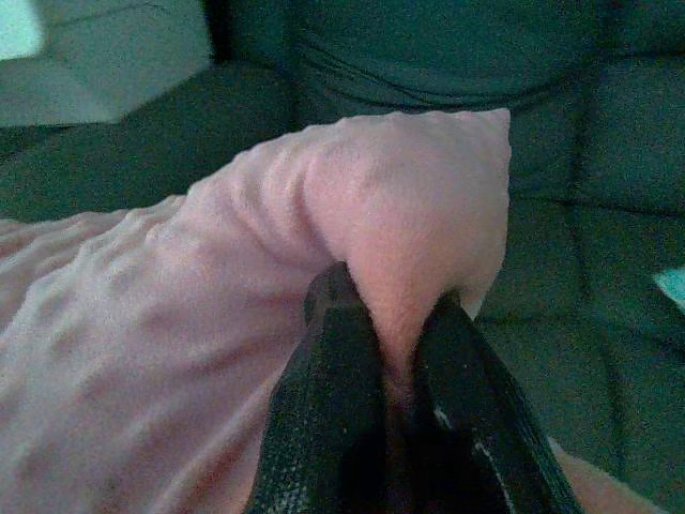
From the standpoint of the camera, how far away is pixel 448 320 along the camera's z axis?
0.07 meters

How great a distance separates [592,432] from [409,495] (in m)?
0.42

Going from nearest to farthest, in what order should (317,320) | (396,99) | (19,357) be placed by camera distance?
(317,320), (19,357), (396,99)

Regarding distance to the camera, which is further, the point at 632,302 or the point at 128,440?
the point at 632,302

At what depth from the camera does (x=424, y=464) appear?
6.5 centimetres

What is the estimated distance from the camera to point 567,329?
1.638 feet

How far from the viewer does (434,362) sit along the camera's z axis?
64 mm

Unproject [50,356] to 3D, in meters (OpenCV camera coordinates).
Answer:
(-0.069, 0.025, 0.101)

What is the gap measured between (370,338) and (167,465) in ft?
0.16

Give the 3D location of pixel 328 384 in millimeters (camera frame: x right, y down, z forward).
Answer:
(-3, 19, 61)

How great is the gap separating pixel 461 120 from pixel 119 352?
0.11m

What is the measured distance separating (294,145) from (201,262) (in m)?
0.04

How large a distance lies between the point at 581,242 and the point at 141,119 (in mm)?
654

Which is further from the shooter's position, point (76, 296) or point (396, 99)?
point (396, 99)

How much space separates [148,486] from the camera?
0.08 metres

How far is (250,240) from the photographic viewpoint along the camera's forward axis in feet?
0.37

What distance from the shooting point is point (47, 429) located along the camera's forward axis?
86 millimetres

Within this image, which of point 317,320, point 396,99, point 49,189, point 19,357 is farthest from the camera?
point 396,99

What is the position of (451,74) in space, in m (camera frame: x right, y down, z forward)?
(0.162, -0.275, 0.675)

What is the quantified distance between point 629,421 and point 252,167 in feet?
1.46

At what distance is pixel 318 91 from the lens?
743mm

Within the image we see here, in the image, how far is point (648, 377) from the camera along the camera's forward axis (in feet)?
1.44

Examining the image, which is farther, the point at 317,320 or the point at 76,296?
the point at 76,296
